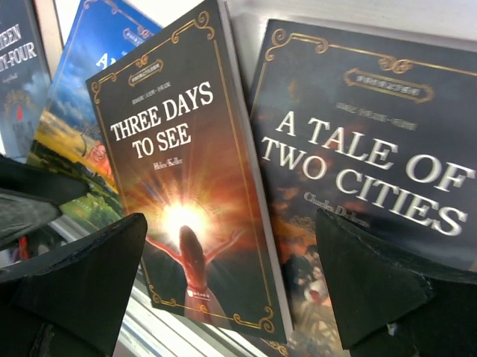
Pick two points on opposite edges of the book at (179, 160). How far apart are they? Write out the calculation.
Actual size ≈ 20.5 cm
Opposite edges: (154, 36), (214, 325)
Size in the image = √((214 − 154)² + (325 − 36)²) = 295 px
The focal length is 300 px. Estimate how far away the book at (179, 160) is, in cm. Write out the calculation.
Depth = focal length × actual size ÷ size in the image = 300 × 20.5 ÷ 295 = 20.8 cm
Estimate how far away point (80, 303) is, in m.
0.089
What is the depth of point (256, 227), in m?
0.174
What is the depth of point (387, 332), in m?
0.077
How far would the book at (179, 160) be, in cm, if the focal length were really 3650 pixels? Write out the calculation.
Depth = focal length × actual size ÷ size in the image = 3650 × 20.5 ÷ 295 = 253.6 cm
